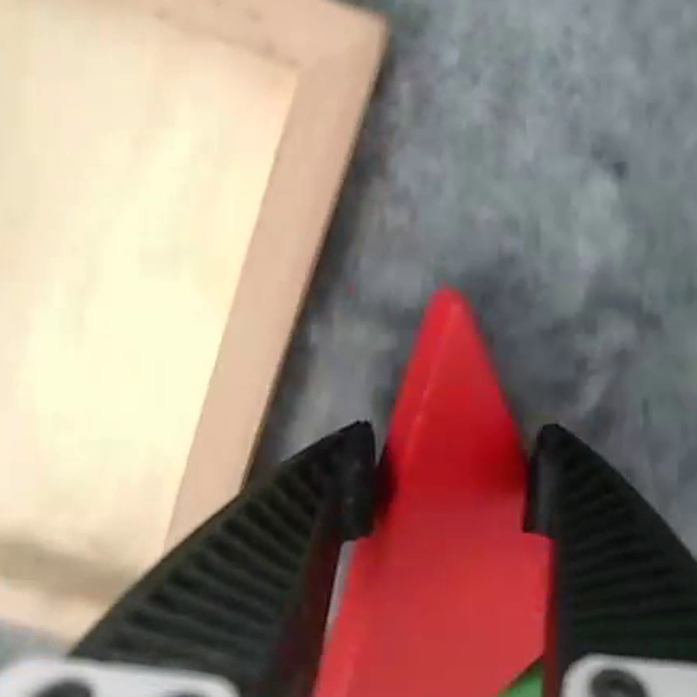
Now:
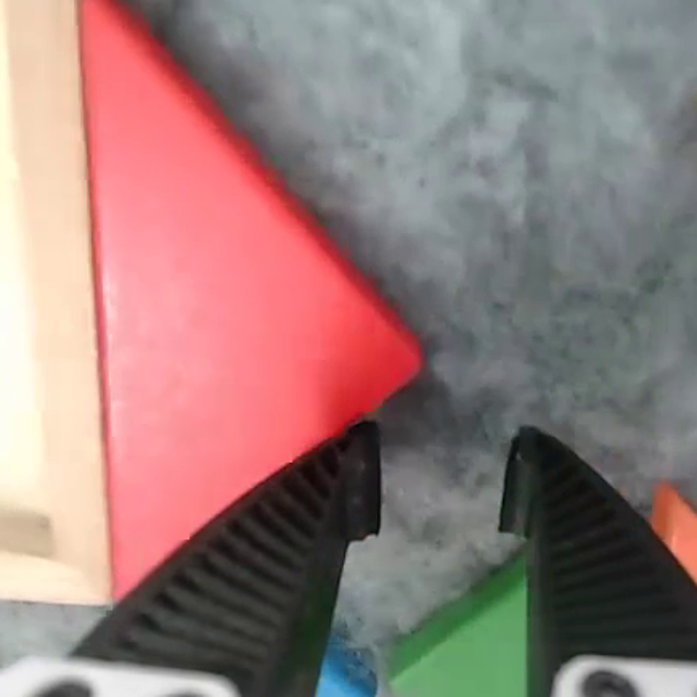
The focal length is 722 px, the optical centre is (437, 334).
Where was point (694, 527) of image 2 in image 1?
hidden
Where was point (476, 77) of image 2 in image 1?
[598, 297]
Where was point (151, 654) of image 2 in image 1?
on the gripper
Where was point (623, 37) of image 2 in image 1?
out of view
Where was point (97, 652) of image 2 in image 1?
on the gripper
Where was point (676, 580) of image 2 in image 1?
on the gripper
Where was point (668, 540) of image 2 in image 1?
hidden
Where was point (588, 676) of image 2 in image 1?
on the gripper
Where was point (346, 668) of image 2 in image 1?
out of view
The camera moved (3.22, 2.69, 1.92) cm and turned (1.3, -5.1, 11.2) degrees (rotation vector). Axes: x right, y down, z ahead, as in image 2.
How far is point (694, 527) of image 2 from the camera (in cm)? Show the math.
In image 1: hidden, so can't triangulate
Estimated depth ≈ 12.0 cm
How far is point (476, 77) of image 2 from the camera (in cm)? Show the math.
In image 1: (598, 297)
Lens distortion: small
With the camera's turn undone = (598, 297) rotated by (-1.3, 5.1, -11.2) degrees = (657, 275)
Disparity in y = 275 - 77 = 198 px
Pixels from centre = 275 - 334 = -59 px
Depth = (focal length × move down - pixels from centre × move ahead) / disparity = (722 × 2.69 - (-59) × 1.92) / 198 = (1942.18 - (-113.28)) / 198 = 2055.46 / 198 = 10.4 cm
